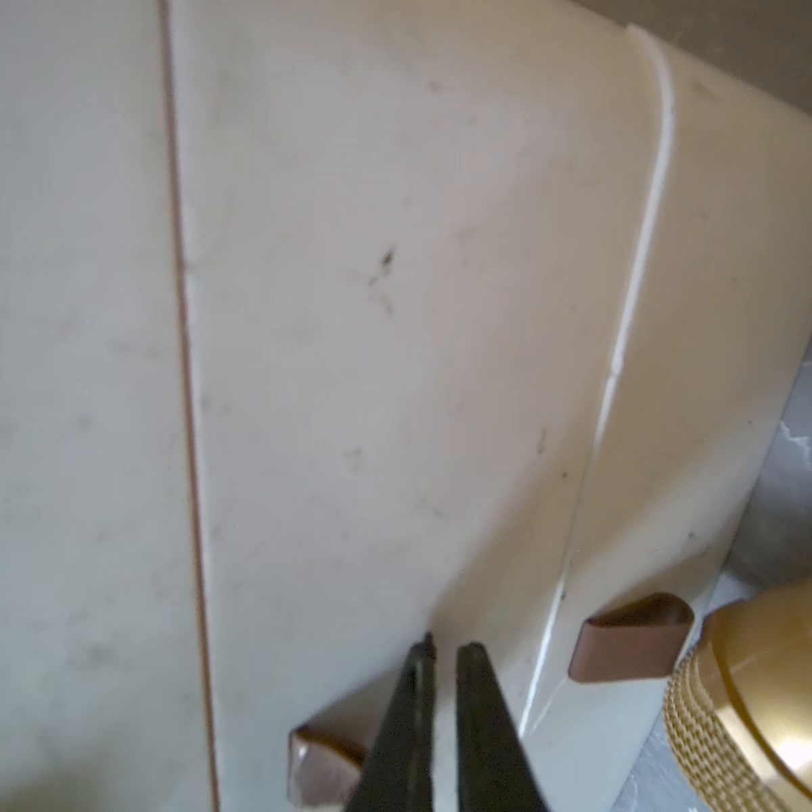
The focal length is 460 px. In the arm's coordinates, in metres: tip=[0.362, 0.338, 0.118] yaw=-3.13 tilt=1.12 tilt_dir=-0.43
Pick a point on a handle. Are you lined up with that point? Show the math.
Handle: pixel (325, 763)
Where the gripper would land, going straight down: (435, 667)
Error right in the picture ≈ 0.001 m
Error up in the picture ≈ -0.010 m
Picture right, in the arm's axes = (cos(yaw), sin(yaw)) = (cos(-3.13), sin(-3.13)) = (-1.000, -0.012)
Picture up, in the arm's axes = (-sin(yaw), cos(yaw)) = (0.012, -1.000)
Move = error right * picture right + error up * picture up = 0.001 * (-1.000, -0.012) + (-0.010) * (0.012, -1.000) = (-0.001, 0.010) m
Target = tip + move = (0.362, 0.338) + (-0.001, 0.010) = (0.361, 0.348) m
Distance to move = sqrt((-0.001)^2 + 0.010^2) = 0.010 m
Lined up (within 0.02 m)? 0.010 < 0.02, so yes
